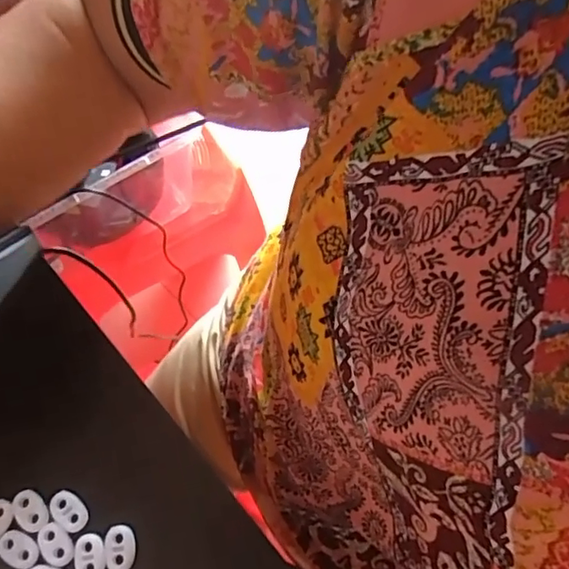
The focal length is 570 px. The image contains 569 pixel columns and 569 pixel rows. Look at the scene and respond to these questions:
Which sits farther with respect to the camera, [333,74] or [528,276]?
[333,74]

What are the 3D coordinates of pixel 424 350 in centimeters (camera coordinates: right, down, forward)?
(5.5, 2.6, 22.6)

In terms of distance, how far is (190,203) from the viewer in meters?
0.72

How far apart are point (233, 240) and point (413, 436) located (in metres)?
0.56

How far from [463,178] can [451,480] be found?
11.9 centimetres

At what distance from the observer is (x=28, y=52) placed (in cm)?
27.4

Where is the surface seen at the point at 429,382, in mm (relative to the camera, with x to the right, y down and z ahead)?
(57, 39, 227)

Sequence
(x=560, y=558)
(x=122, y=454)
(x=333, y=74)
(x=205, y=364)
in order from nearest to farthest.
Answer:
(x=560, y=558), (x=333, y=74), (x=122, y=454), (x=205, y=364)

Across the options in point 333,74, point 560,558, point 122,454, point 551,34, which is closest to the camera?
point 551,34

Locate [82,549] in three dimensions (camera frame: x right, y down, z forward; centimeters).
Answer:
(-10.4, 13.6, 27.3)

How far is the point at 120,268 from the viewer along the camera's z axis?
67.4 cm

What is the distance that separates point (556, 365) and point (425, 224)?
66 millimetres

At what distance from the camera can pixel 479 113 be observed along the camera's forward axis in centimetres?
20.0

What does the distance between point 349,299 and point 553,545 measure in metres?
0.12

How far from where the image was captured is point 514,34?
184mm

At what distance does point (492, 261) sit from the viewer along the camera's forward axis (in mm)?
208

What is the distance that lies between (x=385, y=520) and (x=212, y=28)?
0.844 feet

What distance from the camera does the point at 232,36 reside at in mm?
257

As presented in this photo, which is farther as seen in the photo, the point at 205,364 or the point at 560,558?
the point at 205,364

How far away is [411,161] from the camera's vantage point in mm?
218

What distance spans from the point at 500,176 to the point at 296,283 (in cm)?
11.0

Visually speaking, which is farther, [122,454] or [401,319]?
[122,454]

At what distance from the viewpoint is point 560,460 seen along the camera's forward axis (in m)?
0.20
